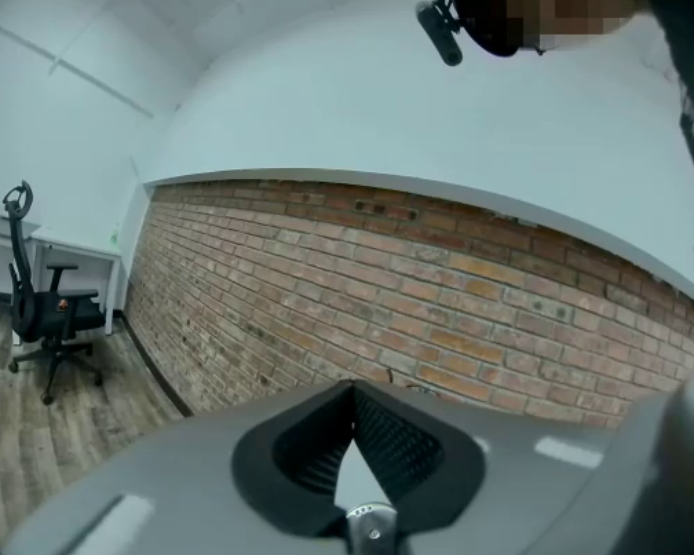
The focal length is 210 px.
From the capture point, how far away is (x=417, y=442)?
0.194 ft

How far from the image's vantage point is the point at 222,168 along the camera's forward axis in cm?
86.4

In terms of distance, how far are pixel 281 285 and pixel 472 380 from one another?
733 mm

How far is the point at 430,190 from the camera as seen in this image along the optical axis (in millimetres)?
560

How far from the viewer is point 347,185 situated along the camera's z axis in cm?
75.2

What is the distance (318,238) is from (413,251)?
1.135ft

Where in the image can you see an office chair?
(47, 309)

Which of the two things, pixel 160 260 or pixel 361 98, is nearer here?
pixel 361 98

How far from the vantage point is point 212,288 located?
95.3 cm

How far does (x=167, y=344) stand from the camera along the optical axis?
108.2cm

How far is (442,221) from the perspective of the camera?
24.06 inches

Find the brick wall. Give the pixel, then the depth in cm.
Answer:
[466,303], 55.3 cm

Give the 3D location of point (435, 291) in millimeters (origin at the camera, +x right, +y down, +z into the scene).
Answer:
(265, 41, 591)

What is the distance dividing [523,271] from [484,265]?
12.6 cm

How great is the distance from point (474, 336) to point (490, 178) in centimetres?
43.8

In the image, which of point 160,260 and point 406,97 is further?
point 160,260

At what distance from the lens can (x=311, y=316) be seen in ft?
2.381

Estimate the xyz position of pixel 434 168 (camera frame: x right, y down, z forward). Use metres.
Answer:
(0.235, -0.296, 0.502)

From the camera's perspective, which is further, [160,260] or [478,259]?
[160,260]
